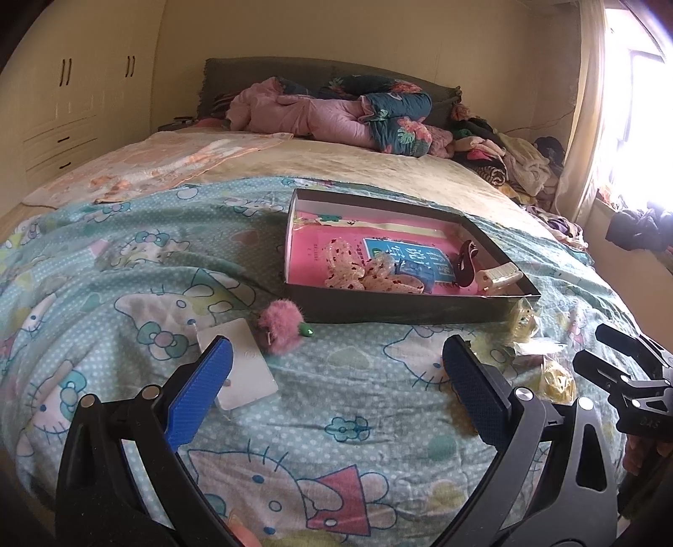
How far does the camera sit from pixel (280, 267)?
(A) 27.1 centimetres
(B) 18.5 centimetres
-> A
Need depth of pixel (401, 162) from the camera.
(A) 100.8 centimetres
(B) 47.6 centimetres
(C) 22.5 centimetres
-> A
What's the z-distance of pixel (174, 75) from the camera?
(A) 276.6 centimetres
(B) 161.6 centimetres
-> B
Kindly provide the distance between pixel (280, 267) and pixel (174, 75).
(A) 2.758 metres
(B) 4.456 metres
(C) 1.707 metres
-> A
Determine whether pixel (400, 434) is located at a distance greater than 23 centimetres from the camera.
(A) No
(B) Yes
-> A
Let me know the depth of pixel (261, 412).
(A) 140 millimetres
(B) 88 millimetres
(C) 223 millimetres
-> A
